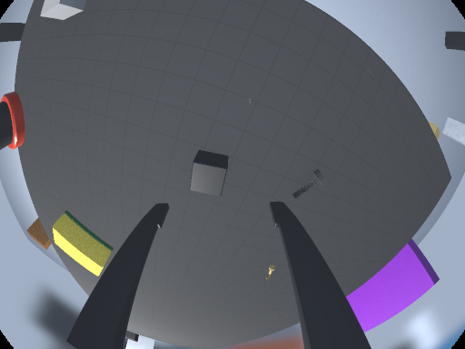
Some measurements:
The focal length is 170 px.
1. In the wrist view, how should the gripper be shifted to sit in line with the block at column 209, row 173?
Left 0.3 in, then up 0.5 in.
2. Tell me how much farther the gripper must advance to line up with the bolt at column 317, row 179.
1.4 in.
3. I'm aiming for the spot at column 417, row 190: left or right from here?
Right.
4. Which of these is nearer to the robot's fingertips: the sponge at column 81, row 243 or the spot at column 90, row 177?
The spot at column 90, row 177.
5. How much does the wrist need to advance for the fingertips to be even with the block at column 209, row 173?
0.8 in.
